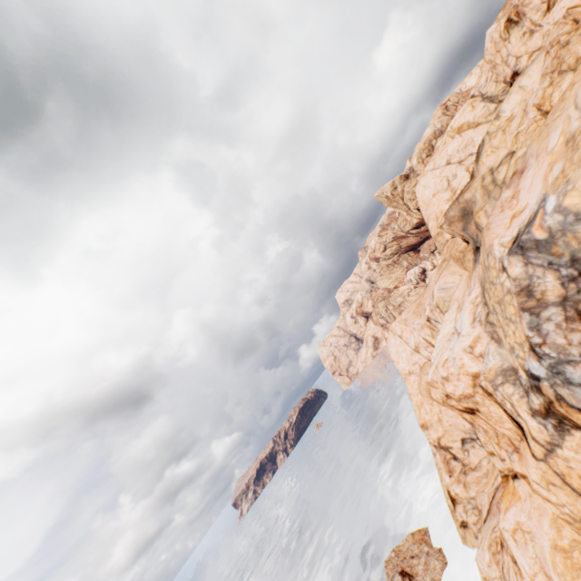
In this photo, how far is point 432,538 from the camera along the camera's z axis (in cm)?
3700

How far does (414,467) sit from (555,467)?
1934 inches

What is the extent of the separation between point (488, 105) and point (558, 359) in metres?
29.6

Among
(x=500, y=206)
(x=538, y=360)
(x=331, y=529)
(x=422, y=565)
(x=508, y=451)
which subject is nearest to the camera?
(x=538, y=360)

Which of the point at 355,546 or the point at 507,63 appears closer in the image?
the point at 507,63

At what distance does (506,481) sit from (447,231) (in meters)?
19.7

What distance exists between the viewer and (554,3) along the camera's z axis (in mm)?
18391

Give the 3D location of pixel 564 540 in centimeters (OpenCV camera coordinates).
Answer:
(1413, 1291, 1500)

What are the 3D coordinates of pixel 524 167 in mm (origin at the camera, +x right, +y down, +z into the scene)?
(8097, -4261, 10062)

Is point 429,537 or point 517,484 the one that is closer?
point 517,484

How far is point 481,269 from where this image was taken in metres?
12.4

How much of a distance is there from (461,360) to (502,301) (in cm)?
476

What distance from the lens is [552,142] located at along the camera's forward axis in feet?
28.8

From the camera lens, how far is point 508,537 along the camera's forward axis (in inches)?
709

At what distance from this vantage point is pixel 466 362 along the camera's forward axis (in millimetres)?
13820

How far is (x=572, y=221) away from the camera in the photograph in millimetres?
7555

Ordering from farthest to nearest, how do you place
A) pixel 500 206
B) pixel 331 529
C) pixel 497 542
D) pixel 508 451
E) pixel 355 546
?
pixel 331 529
pixel 355 546
pixel 497 542
pixel 508 451
pixel 500 206

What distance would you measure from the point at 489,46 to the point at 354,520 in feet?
243

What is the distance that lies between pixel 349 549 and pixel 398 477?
1548 centimetres

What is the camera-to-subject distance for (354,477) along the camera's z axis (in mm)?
71938

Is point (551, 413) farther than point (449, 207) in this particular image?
No

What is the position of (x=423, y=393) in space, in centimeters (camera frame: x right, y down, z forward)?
(1715, 1329, 3747)

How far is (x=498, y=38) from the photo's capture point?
22.7 metres
